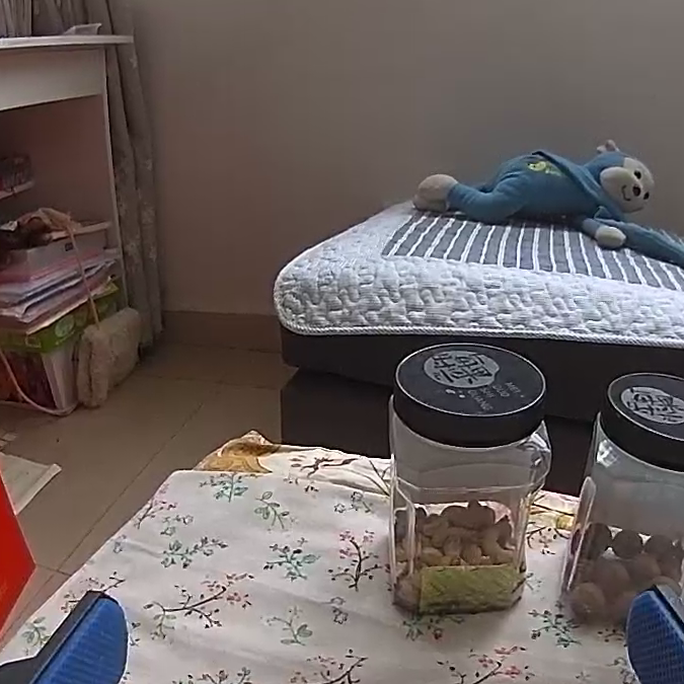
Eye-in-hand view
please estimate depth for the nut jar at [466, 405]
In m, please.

around 0.35 m

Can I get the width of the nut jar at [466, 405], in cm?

around 9 cm

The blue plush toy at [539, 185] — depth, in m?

around 0.86 m

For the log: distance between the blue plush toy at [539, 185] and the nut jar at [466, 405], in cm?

around 64 cm

